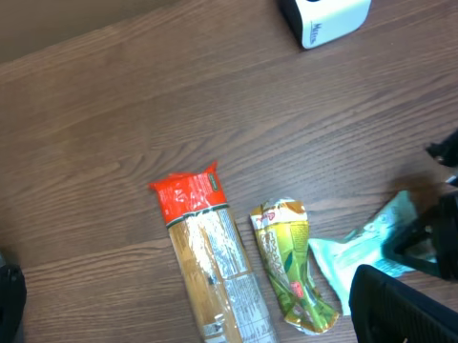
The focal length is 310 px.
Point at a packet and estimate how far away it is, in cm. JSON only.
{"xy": [226, 299], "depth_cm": 33.6}
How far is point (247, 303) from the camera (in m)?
0.333
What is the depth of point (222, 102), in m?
0.447
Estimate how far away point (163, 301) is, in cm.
38.8
